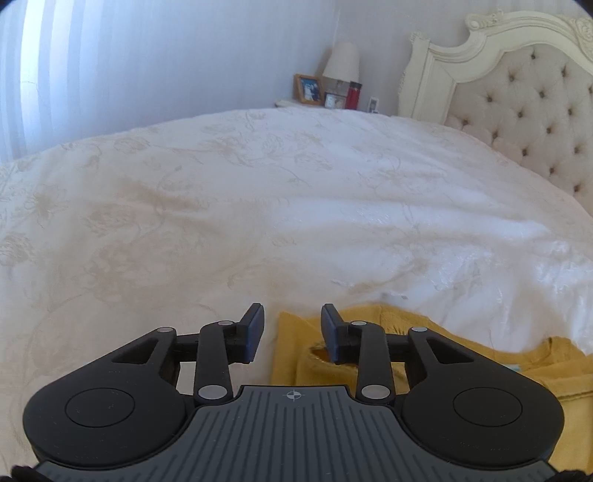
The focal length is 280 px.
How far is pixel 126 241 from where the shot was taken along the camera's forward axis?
0.216 m

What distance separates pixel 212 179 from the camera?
31.2 cm

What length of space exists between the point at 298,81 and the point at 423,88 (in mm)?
673

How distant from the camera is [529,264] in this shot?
1.003ft

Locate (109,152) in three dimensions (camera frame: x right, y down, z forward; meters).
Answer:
(-0.263, -0.135, 0.309)

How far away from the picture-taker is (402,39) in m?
1.052

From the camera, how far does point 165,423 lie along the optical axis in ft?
0.154

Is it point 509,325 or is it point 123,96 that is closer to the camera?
point 509,325

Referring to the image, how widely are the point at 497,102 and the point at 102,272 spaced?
139.2 centimetres

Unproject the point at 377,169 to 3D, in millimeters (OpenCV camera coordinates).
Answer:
(137, -127, 425)

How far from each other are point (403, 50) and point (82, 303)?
5.245 feet

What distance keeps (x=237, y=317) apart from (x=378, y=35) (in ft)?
5.350

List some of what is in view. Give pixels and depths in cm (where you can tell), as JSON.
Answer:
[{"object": "tufted cream headboard", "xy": [526, 111]}, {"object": "mustard-yellow knitted garment", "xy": [474, 347]}, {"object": "white bedspread", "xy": [259, 223], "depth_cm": 26.6}, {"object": "lamp", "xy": [343, 61], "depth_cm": 120.1}, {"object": "red bottle", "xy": [354, 95], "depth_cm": 111.0}]

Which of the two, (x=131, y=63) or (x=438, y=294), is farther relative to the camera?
(x=131, y=63)

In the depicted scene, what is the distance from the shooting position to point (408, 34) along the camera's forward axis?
1015mm

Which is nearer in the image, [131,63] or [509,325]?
[509,325]

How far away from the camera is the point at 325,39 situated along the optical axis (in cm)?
128.4

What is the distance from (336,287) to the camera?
0.224m
